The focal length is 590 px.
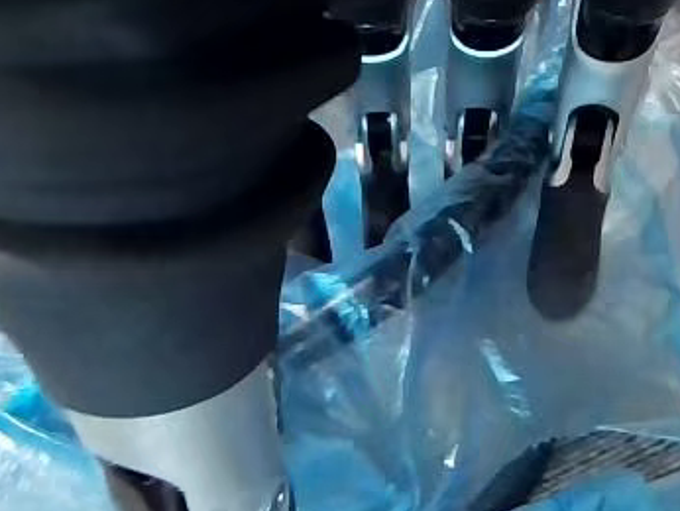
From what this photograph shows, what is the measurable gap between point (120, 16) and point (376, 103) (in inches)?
4.61

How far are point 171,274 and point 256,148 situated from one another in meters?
0.016

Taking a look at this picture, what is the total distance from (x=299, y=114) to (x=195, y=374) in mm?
38

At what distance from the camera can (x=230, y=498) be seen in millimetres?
98

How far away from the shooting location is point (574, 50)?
11.4 cm

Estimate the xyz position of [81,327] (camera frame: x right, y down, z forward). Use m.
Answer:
(-0.027, 0.008, 0.067)

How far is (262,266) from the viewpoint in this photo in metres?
0.070

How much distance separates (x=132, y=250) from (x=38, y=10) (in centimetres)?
2.2

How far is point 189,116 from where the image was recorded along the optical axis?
2.08 inches

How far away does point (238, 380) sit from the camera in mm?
87

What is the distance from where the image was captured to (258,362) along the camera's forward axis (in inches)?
3.46

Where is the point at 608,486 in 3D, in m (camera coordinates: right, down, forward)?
(0.117, 0.100, 0.241)

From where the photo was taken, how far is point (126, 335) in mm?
69

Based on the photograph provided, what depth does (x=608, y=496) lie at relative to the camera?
0.240 meters

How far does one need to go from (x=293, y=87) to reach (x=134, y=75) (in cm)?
1.6

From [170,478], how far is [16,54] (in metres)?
0.062

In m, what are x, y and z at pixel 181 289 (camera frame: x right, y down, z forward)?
(-0.017, 0.004, 0.066)

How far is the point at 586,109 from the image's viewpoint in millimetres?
119
